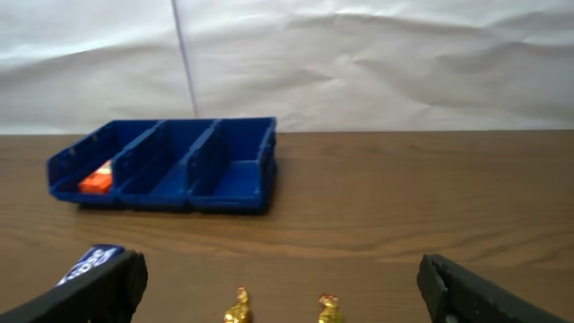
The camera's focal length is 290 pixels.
closest between the spot at pixel (x=457, y=15) and the spot at pixel (x=352, y=238): The spot at pixel (x=352, y=238).
est. distance the spot at pixel (x=352, y=238) to the spot at pixel (x=391, y=281): 6.8 cm.
camera-to-spot at pixel (x=337, y=30) distance: 50.6 cm.
